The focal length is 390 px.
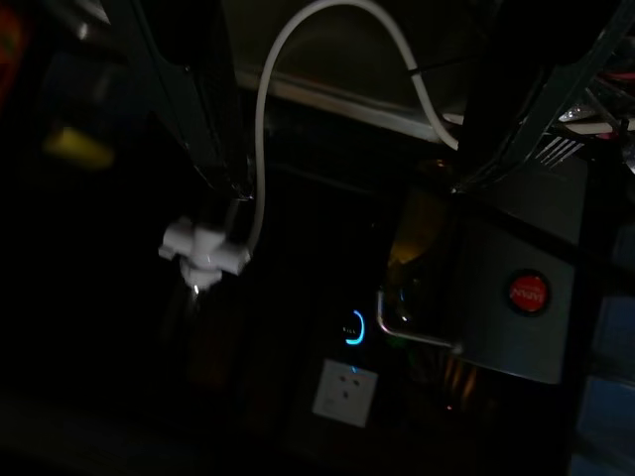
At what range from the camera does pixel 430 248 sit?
1.810ft

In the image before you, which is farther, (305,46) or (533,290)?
(305,46)

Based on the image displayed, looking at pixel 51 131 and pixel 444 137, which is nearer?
pixel 444 137

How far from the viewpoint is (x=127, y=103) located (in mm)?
557

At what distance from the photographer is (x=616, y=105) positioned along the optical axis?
29.9 cm

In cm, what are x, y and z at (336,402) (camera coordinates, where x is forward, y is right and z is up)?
(57.1, 3.2, -23.2)

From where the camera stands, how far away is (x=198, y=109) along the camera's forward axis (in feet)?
0.24

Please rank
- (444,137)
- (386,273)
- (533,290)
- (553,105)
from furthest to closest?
(386,273) > (444,137) > (533,290) > (553,105)

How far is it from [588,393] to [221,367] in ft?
1.61

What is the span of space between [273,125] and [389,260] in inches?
10.19

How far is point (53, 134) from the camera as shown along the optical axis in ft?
1.76

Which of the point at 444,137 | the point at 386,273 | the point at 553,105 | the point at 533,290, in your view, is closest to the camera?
the point at 553,105

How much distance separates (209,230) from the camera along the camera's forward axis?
381 mm

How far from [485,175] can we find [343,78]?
1.502 ft

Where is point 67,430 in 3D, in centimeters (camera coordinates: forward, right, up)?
(50.9, -32.7, -24.6)

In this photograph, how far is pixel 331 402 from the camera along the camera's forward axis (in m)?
0.57

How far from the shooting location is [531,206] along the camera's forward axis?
399 mm

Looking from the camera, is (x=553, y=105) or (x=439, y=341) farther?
(x=439, y=341)

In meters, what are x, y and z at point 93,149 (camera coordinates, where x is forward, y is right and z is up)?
(0.547, -0.313, 0.135)

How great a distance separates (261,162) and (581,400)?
0.51 metres

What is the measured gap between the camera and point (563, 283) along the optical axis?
1.282ft

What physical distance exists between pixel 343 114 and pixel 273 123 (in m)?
0.11

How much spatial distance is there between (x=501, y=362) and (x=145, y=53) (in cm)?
41.0
